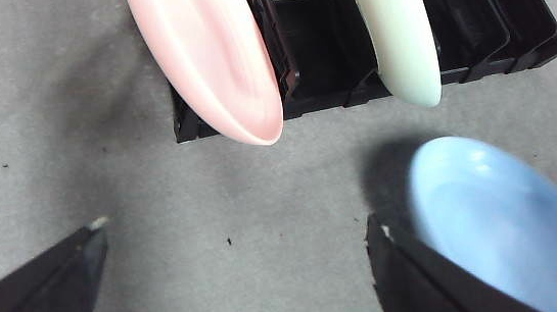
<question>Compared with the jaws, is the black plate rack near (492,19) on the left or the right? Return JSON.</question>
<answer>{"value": "right"}</answer>
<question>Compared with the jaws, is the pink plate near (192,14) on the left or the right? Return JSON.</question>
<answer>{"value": "left"}</answer>
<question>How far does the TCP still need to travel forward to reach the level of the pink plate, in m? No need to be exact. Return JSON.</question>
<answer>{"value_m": 0.23}</answer>
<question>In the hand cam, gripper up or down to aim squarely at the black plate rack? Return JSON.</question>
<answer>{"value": "up"}</answer>
